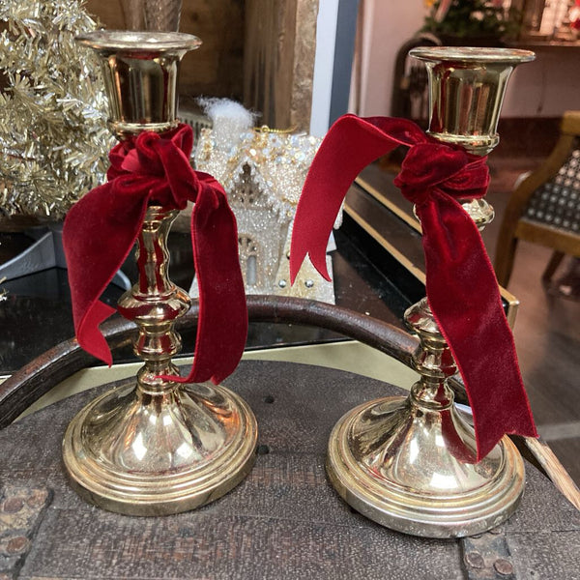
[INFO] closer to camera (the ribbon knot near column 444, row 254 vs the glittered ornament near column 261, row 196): ribbon knot
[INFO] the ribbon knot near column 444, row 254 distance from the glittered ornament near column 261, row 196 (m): 0.278
